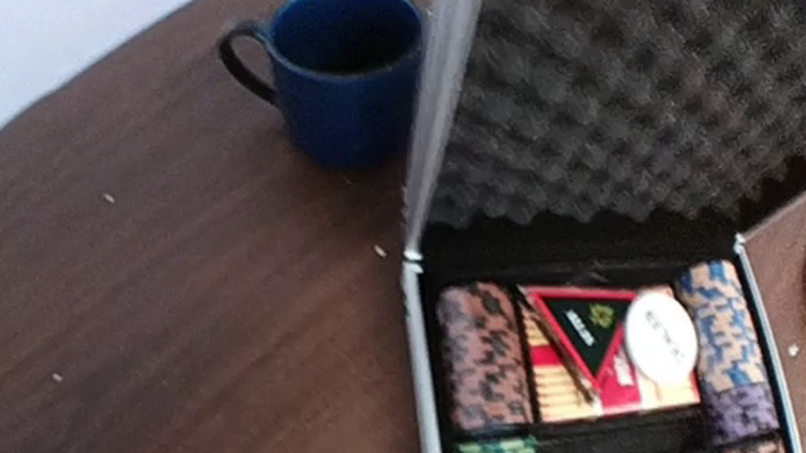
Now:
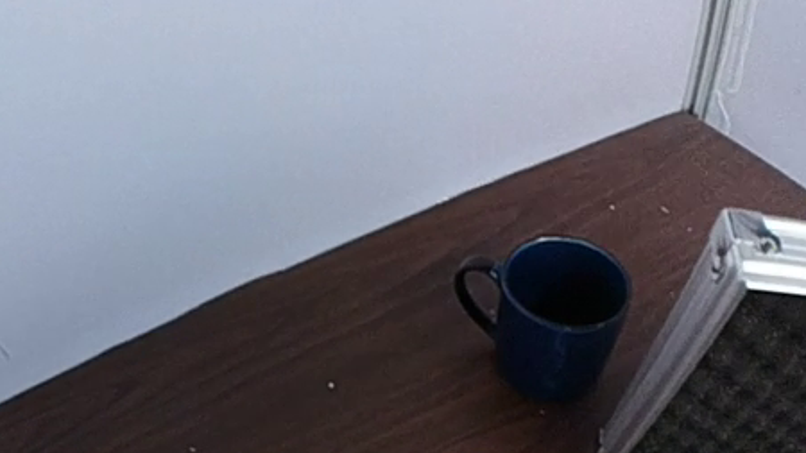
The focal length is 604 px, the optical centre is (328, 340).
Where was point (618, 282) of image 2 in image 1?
[407, 17]
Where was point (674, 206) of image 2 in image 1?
out of view
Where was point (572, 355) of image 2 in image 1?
[364, 109]
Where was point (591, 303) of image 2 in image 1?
[388, 51]
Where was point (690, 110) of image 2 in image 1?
out of view
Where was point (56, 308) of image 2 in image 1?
out of view
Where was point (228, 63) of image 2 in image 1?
out of view
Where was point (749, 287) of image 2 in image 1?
out of view
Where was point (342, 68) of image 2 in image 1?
out of view
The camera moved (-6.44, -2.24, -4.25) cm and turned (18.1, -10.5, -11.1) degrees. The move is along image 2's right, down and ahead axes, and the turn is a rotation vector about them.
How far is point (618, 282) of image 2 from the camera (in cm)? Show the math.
Match in image 1: (407, 17)
Lens distortion: too large to triangulate
Estimated depth ≈ 37.4 cm
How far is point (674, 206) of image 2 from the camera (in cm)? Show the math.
Match in image 1: out of view, so can't triangulate
Estimated depth ≈ 53.9 cm
